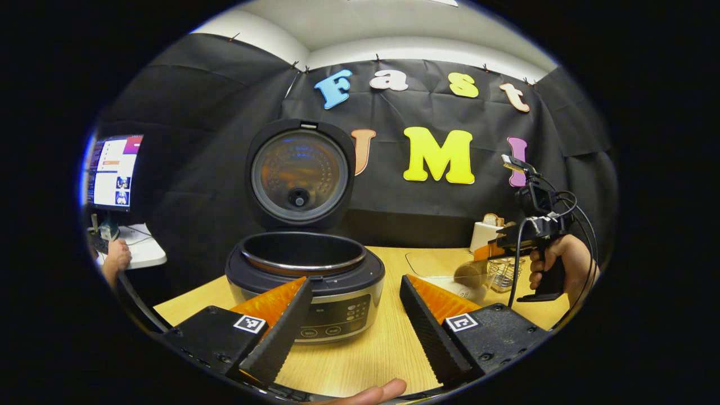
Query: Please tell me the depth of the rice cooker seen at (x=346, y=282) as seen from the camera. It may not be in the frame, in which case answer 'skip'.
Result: 16.3 centimeters
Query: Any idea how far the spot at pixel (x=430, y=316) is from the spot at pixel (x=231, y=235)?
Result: 87.8 centimeters
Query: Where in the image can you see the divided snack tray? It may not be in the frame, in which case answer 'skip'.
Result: skip
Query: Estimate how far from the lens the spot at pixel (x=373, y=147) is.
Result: 73.5 centimeters
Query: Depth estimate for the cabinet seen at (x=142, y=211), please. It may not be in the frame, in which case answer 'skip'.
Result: skip
